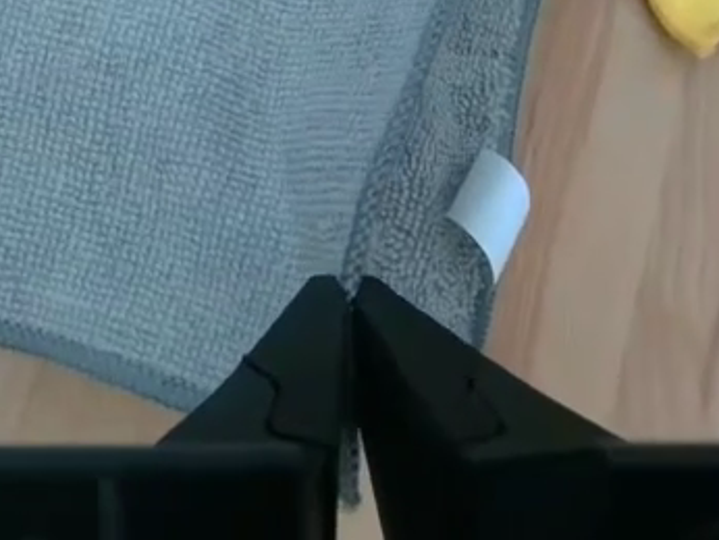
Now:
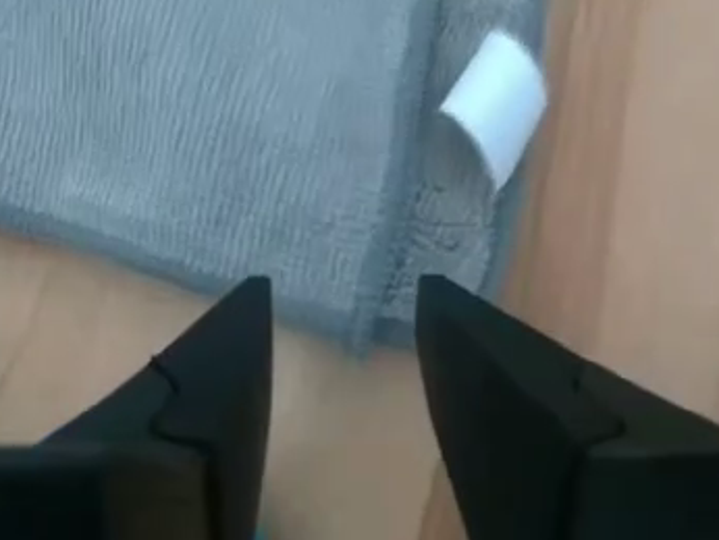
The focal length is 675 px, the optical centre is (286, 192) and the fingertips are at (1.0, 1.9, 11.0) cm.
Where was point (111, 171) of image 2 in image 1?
[103, 280]
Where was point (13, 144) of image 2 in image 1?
out of view
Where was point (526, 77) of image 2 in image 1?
[516, 184]
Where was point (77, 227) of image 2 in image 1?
[59, 340]
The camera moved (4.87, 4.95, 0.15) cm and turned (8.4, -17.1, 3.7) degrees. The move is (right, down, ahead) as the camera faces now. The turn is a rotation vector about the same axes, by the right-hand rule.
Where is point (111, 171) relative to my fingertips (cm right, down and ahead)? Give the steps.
In image 1: (103, 280)
Lens distortion: small
With the camera's turn undone = (103, 280) rotated by (-8.4, 17.1, -3.7) degrees = (316, 384)
Parallax in y = 384 - 171 = 213 px
Pixels from centre = 384 - 192 = 192 px
Depth = (focal length · move down - pixels from centre · move ahead) / parallax = (675 · 4.95 - 192 · 0.15) / 213 = (3341.25 - 28.8) / 213 = 3312.45 / 213 = 15.6 cm
Right of the camera = (x - centre x) · depth / focal length = (111 - 286) · 15.6 / 675 = -4.0 cm
Down from the camera = (y - centre y) · depth / focal length = (171 - 192) · 15.6 / 675 = -0.5 cm
Offset = (right, down, depth) - fingertips = (-4.0, -0.5, 15.6) - (1.0, 1.9, 11.0) = (-5.0, -2.4, 4.6) cm
Between the fingers? no
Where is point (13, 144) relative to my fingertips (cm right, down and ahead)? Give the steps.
In image 1: out of view, so can't triangulate
Depth by eye ≈ 15.2 cm
Right of the camera = (x - centre x) · depth / focal length = (13 - 286) · 15.2 / 675 = -6.1 cm
Down from the camera = (y - centre y) · depth / focal length = (144 - 192) · 15.2 / 675 = -1.1 cm
Offset = (right, down, depth) - fingertips = (-6.1, -1.1, 15.2) - (1.0, 1.9, 11.0) = (-7.1, -3.0, 4.2) cm
Between the fingers? no
